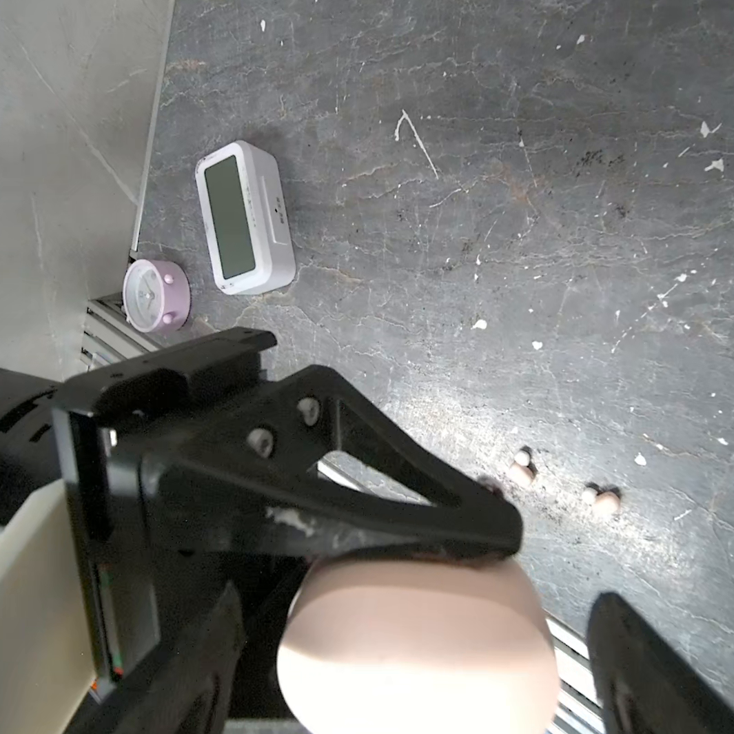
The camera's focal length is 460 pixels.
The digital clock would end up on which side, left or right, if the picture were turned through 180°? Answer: Right
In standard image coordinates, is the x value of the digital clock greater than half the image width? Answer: No
